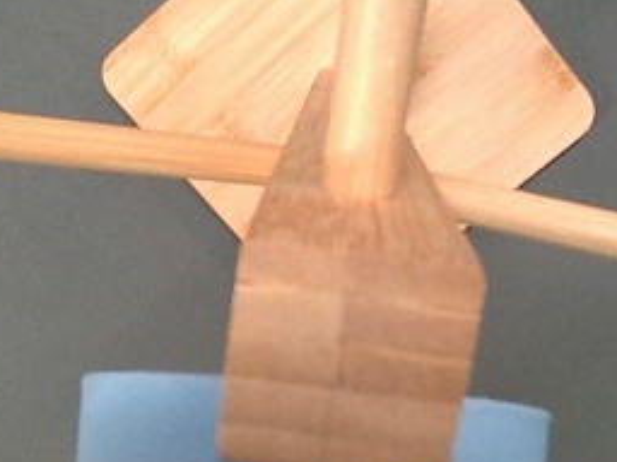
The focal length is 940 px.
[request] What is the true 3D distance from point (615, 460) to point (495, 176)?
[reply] 162 millimetres
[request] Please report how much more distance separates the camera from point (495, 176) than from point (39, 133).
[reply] 228 millimetres
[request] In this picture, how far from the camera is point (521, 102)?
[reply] 408 millimetres
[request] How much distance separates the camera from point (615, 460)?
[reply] 458 millimetres
